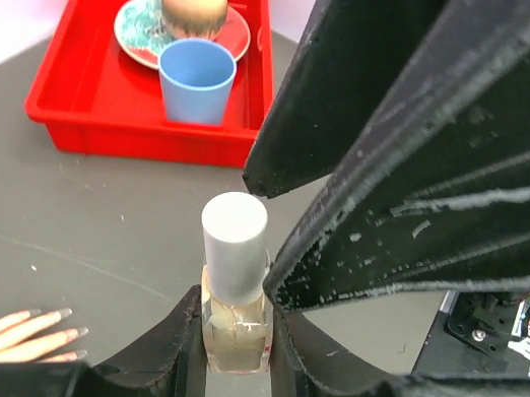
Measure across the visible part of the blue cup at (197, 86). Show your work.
Actual size ~ 9.8 cm
Edges: (197, 39), (197, 123)
Size in the image = 123 - 39 = 84 px
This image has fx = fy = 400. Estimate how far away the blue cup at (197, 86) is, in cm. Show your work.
Distance from the camera = focal length * actual size / size in the image = 400 * 9.8 / 84 = 46.7 cm
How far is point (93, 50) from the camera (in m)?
0.623
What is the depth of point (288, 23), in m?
0.735
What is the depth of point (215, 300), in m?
0.111
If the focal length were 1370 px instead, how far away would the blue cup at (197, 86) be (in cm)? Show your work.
Distance from the camera = focal length * actual size / size in the image = 1370 * 9.8 / 84 = 159.8 cm
